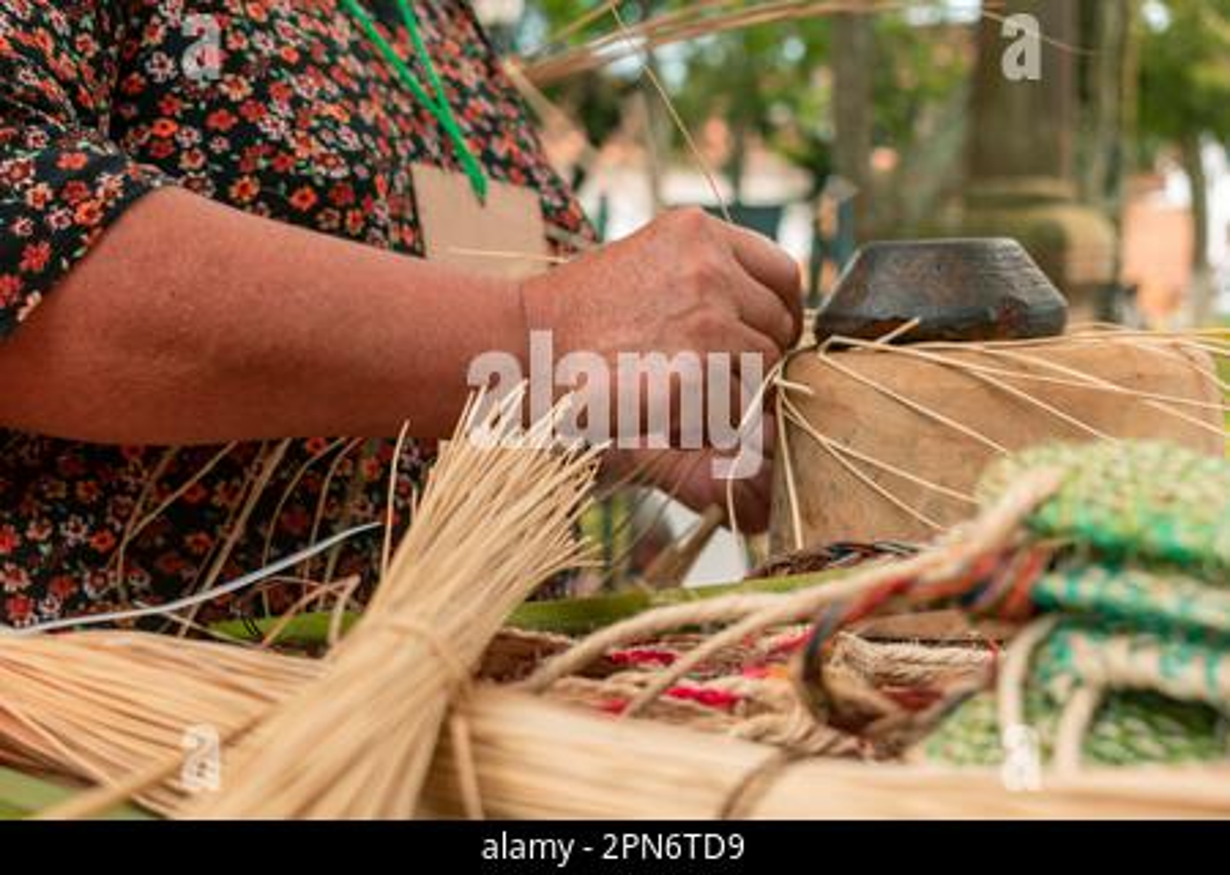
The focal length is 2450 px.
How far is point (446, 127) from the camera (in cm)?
127.5
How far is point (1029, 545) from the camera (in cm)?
71.5
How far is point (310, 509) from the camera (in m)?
1.157
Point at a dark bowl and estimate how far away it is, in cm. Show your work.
Pixel: (944, 293)
Edges: (829, 299), (1059, 293)
Size in the image = √((1059 − 829)² + (299 − 293)²) = 230 px
Physical size ≈ 9.8 cm
Distance = focal length × physical size / size in the image = 2450 × 9.8 / 230 = 104.4 cm
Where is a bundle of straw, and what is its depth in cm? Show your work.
Pixel: (416, 630)
Edges: (285, 816), (558, 411)
Size in the image = √((558 − 285)² + (816 − 411)²) = 488 px
Physical size ≈ 15.2 cm
Distance = focal length × physical size / size in the image = 2450 × 15.2 / 488 = 76.3 cm
